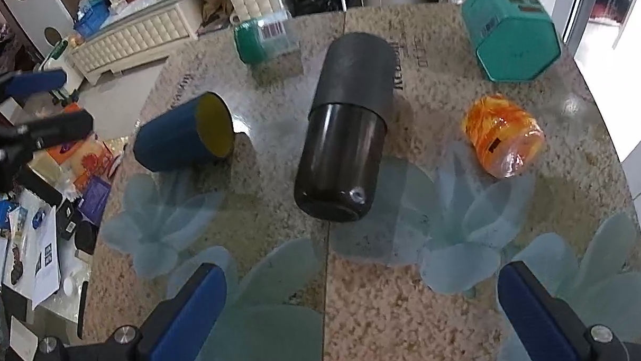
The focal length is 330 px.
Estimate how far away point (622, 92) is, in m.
1.208
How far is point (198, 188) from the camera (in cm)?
33.8
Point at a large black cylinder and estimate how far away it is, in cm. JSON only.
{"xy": [354, 97], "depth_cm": 27.5}
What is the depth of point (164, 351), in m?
0.064
